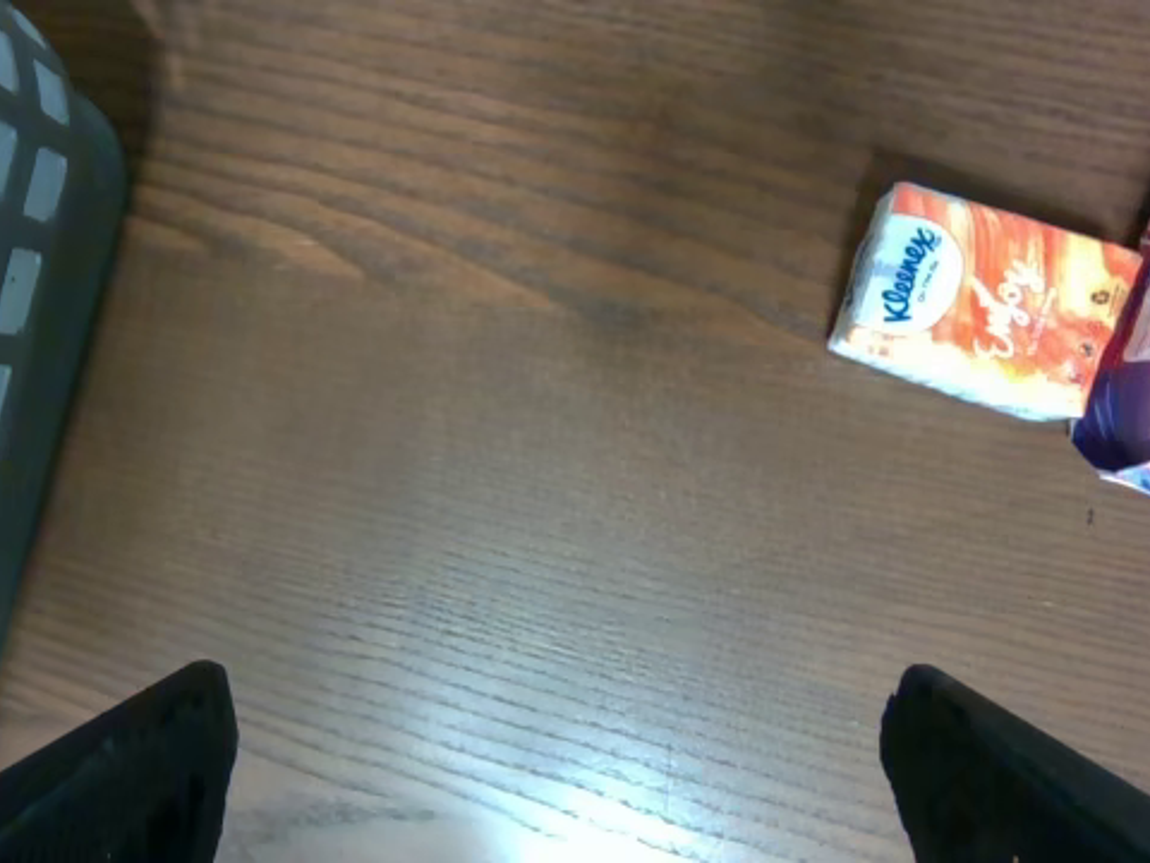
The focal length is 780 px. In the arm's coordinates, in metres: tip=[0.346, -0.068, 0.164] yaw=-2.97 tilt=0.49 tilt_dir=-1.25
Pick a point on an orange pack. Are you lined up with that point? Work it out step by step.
Orange pack: pixel (988, 296)
Spot straight below the gripper: (591, 544)
Error right in the image ≈ 0.118 m
Error up in the image ≈ 0.079 m
Image right, in the arm's axes = (cos(yaw), sin(yaw)) = (cos(-2.97), sin(-2.97)) = (-0.985, -0.171)
Image up, in the arm's axes = (-sin(yaw), cos(yaw)) = (0.171, -0.985)
Move = error right × image right + error up × image up = 0.118 × (-0.985, -0.171) + 0.079 × (0.171, -0.985) = (-0.103, -0.098) m
Target = tip + move = (0.346, -0.068) + (-0.103, -0.098) = (0.243, -0.166) m
Length of the move = √((-0.103)² + (-0.098)²) = 0.142 m
Lined up (within 0.02 m)? 0.142 ≥ 0.02, so no
